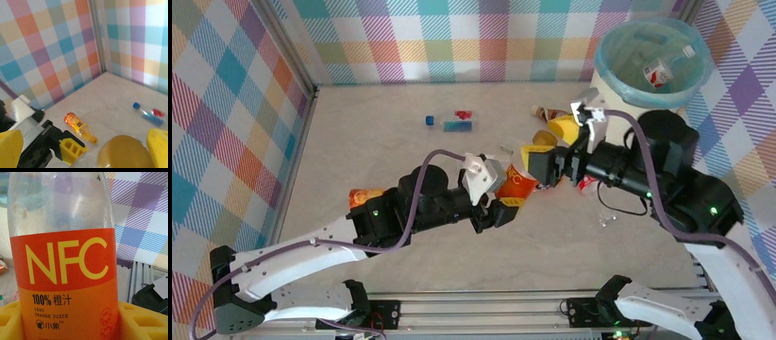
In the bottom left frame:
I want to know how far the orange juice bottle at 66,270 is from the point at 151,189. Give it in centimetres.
Somewhere around 57.9cm.
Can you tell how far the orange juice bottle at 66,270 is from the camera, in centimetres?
Estimated at 5.6cm.
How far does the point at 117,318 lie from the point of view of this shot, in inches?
About 3.0in.
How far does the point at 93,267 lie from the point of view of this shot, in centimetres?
6.0cm or so.
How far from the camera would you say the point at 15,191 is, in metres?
Roughly 0.062m from the viewpoint.
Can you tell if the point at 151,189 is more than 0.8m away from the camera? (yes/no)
no
